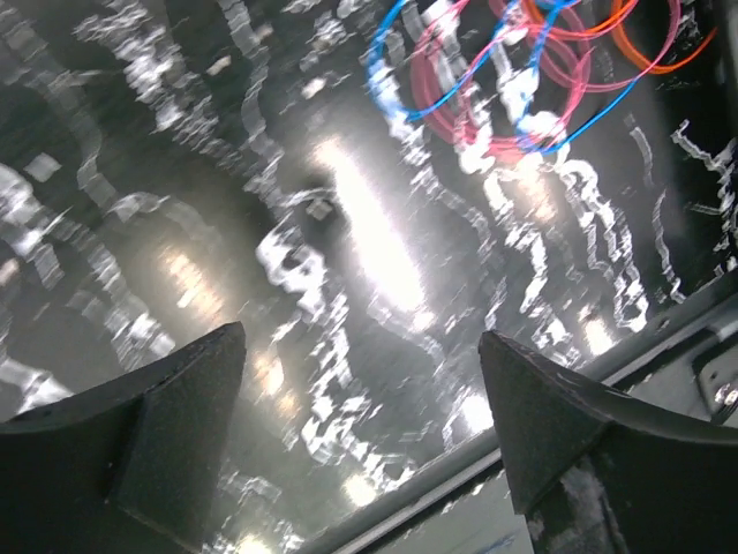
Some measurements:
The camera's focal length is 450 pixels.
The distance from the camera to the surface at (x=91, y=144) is 22.6 cm.
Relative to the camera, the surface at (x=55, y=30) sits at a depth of 21.0 cm.
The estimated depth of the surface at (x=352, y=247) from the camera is 26.9 cm.
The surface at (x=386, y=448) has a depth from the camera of 31.6 cm.
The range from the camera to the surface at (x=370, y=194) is 26.3 cm.
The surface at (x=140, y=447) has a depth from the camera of 7.9 cm.
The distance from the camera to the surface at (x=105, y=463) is 6.8 cm.
